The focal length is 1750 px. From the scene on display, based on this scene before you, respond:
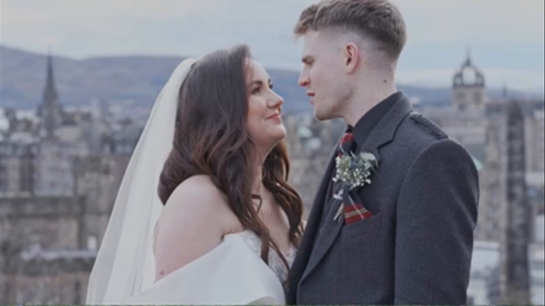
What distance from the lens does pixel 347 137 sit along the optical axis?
4.64 metres

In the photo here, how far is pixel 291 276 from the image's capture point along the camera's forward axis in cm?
460

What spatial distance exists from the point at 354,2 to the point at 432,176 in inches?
19.9

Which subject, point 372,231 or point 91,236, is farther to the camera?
point 91,236

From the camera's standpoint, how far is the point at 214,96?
4750mm

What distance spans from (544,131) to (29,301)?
76.1ft

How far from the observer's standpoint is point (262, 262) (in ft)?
15.3

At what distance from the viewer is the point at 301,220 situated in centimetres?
510

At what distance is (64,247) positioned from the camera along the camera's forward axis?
74.8m

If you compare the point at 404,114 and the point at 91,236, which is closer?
the point at 404,114

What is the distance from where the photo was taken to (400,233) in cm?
429

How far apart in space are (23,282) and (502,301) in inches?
786

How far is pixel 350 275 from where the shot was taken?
4.39 m

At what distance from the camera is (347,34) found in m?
4.48

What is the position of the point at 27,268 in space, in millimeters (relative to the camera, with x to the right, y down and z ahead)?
(-10096, 4746, 72188)

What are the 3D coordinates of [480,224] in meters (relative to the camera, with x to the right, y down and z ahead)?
(8.63, 2.96, 72.88)

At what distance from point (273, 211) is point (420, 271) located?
89 cm

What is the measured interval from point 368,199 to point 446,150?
254mm

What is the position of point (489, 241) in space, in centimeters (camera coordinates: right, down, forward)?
(890, 365, 7188)

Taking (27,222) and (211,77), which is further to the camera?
(27,222)

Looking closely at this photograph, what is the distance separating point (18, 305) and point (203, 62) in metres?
0.88
